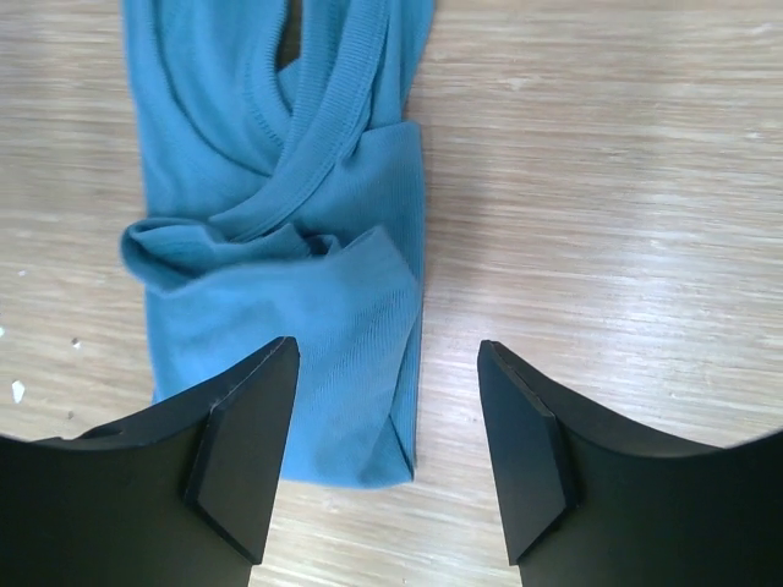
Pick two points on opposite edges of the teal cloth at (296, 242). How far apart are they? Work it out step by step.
Real size ≈ 16.4 cm
Edge pixels: (121, 241), (422, 244)
Apparent size = √((422 − 121)² + (244 − 241)²) = 301 px
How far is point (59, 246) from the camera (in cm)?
30.2
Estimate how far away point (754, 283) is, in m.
0.214
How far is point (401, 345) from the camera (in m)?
0.233
